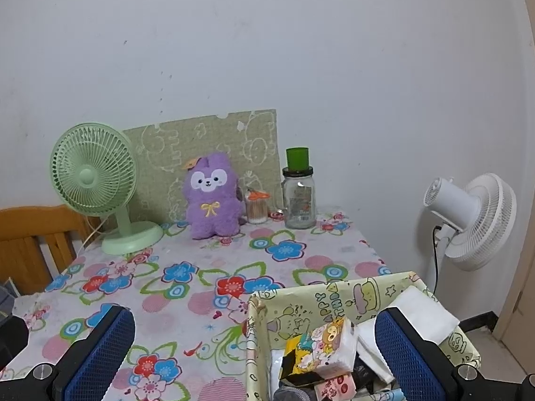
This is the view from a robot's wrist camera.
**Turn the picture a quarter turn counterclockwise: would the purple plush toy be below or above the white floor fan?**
Below

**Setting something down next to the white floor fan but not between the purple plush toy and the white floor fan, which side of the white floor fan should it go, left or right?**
Right

